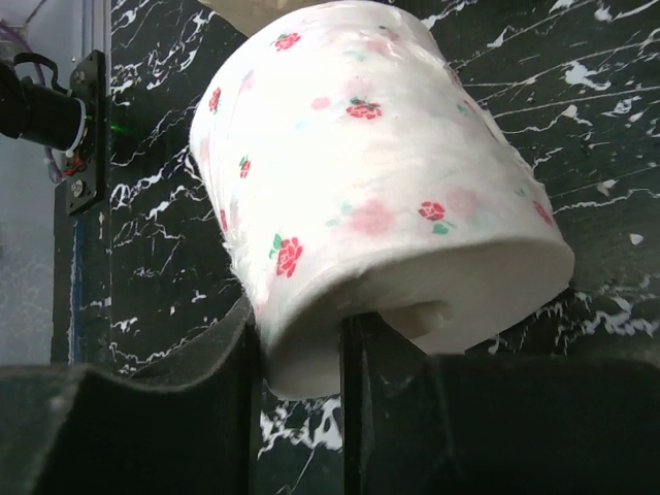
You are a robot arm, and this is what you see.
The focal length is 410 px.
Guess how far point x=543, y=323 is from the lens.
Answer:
roughly 18.5cm
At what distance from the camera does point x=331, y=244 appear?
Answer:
roughly 9.7cm
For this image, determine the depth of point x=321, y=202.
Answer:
roughly 10.4cm
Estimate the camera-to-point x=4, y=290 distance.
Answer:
roughly 55.4cm
